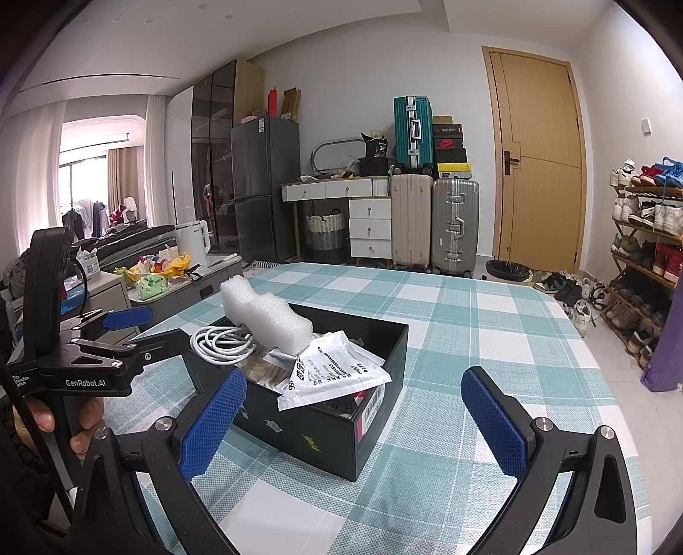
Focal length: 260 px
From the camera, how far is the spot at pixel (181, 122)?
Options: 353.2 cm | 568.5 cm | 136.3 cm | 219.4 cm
219.4 cm

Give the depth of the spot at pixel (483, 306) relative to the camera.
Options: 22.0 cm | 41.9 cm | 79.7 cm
41.9 cm

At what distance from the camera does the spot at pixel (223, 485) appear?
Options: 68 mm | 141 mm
141 mm

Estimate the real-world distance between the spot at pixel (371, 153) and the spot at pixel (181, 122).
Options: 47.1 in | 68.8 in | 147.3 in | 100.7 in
100.7 in

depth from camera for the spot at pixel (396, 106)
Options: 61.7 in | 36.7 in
61.7 in

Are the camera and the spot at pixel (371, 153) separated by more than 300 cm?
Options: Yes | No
No

